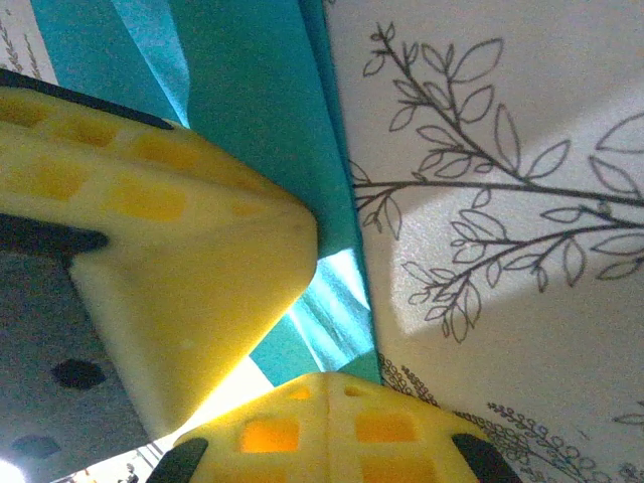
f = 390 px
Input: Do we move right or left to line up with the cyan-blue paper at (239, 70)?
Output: left
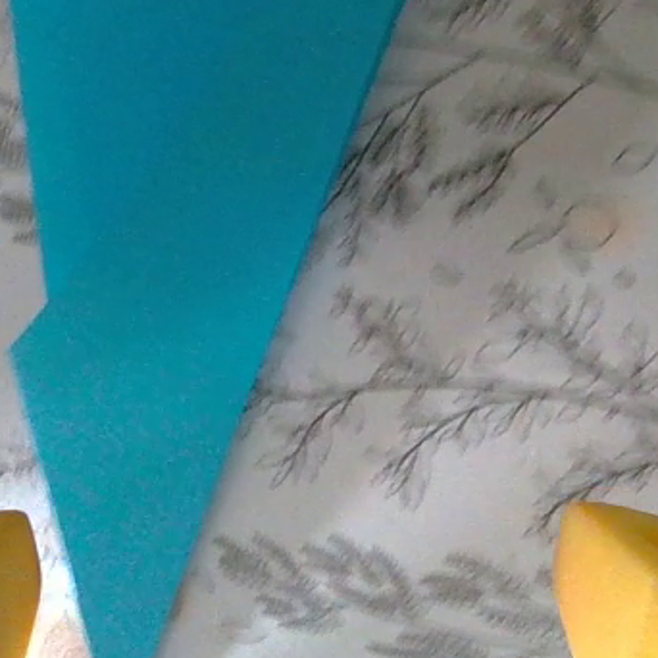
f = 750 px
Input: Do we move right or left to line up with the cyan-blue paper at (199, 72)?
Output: left
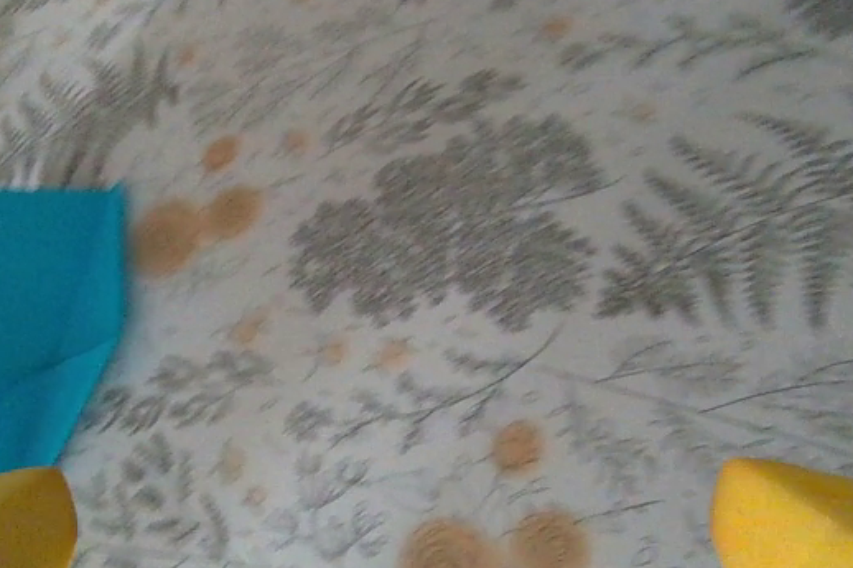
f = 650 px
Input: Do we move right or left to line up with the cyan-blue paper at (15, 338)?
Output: left
